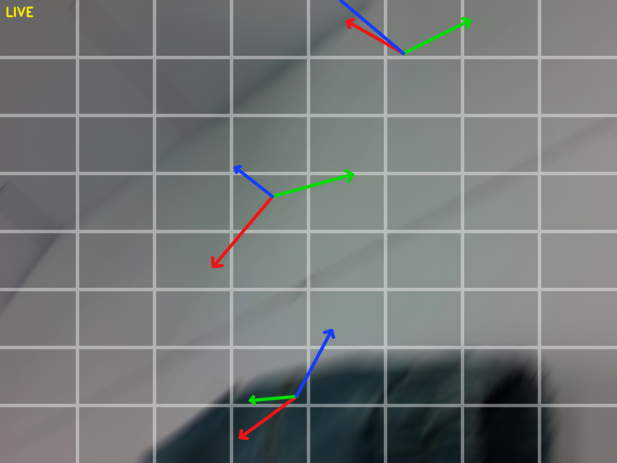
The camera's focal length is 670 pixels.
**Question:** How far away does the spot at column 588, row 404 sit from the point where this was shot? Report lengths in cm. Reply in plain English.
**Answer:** Around 25.0 cm.

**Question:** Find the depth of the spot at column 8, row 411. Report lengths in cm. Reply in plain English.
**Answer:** I'd estimate 71.0 cm.

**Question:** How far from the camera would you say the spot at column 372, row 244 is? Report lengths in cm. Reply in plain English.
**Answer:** The depth is 44.6 cm.

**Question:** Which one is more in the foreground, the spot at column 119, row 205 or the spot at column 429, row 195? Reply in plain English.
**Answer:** Closer: the spot at column 429, row 195

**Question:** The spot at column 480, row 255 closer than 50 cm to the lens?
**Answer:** yep

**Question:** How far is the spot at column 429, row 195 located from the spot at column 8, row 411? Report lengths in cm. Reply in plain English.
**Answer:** Looks like 52.1 cm.

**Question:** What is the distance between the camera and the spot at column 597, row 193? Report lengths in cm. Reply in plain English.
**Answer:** Close to 33.3 cm.

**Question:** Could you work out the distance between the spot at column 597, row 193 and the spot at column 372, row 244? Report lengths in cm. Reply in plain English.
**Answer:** Best guess: 15.3 cm.

